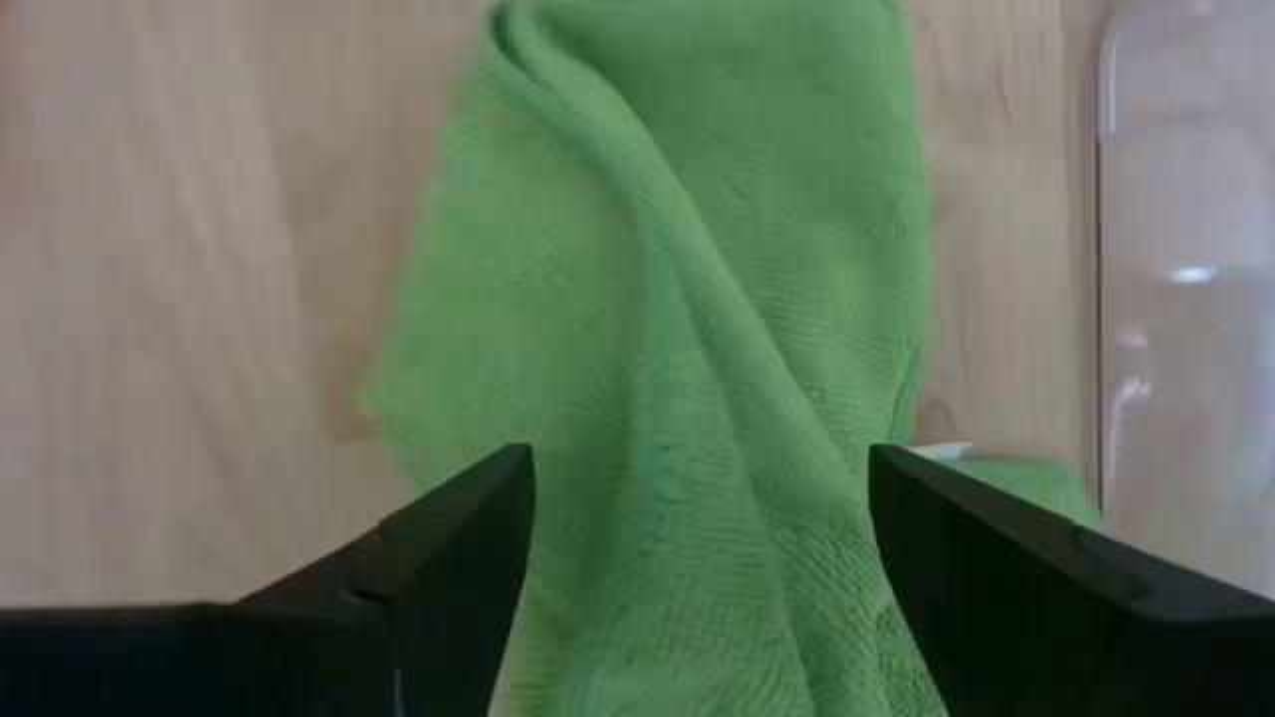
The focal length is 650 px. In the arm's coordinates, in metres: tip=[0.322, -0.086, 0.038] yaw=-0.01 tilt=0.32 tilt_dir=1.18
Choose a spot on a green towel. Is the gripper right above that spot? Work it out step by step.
Green towel: pixel (678, 339)
Spot straight below the gripper: (670, 434)
Gap right in the picture ≈ 0.002 m
Gap up in the picture ≈ 0.021 m
Picture right, in the arm's axes = (cos(yaw), sin(yaw)) = (cos(-0.01), sin(-0.01)) = (1.000, -0.010)
Picture up, in the arm's axes = (-sin(yaw), cos(yaw)) = (0.010, 1.000)
Move = gap right * picture right + gap up * picture up = 0.002 * (1.000, -0.010) + 0.021 * (0.010, 1.000) = (0.002, 0.021) m
Goal = tip + move = (0.322, -0.086) + (0.002, 0.021) = (0.324, -0.065) m
Length of the move = sqrt(0.002^2 + 0.021^2) = 0.021 m
Lined up (within 0.02 m)? 0.021 >= 0.02, so no
